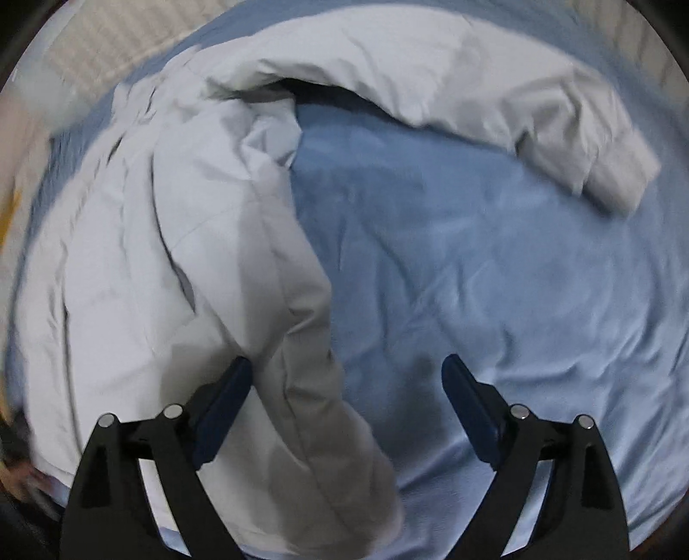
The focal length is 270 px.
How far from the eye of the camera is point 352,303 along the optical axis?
0.500 feet

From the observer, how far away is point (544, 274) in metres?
0.13

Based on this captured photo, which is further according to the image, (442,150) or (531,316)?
(442,150)

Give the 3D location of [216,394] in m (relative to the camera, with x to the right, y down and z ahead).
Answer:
(-0.047, 0.040, 0.084)

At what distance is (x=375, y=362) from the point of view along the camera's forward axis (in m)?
0.14

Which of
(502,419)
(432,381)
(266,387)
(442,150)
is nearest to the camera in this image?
(502,419)

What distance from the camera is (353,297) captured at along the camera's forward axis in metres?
0.15

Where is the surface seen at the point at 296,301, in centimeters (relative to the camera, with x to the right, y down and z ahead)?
(-2.1, 0.8, 11.7)

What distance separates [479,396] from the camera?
0.08m

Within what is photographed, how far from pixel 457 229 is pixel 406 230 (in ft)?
0.11

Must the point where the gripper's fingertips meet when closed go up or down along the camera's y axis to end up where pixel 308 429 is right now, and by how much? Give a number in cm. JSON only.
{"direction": "down", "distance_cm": 2.8}

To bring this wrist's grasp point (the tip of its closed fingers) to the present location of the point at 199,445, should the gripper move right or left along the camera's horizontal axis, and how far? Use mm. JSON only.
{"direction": "left", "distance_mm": 47}

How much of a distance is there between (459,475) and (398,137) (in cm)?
23.5

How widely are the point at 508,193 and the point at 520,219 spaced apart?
0.070 feet

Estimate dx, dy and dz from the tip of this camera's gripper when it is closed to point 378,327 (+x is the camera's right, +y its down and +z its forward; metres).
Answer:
(0.018, -0.012, 0.017)

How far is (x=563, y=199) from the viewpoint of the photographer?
0.450ft

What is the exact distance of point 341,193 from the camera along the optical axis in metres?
0.18

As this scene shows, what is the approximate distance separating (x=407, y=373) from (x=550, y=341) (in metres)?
0.09

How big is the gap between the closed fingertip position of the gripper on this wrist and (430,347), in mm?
47

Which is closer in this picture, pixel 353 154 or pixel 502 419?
pixel 502 419

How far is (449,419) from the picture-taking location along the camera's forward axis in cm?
12.3

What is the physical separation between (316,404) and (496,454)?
7.8 cm

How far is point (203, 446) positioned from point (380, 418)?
95 mm

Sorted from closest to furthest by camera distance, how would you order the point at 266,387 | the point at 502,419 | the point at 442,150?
the point at 502,419
the point at 266,387
the point at 442,150

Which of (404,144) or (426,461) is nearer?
(426,461)

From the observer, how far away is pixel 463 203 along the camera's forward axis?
0.512 ft

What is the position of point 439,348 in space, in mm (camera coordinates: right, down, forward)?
(52, 35, 136)
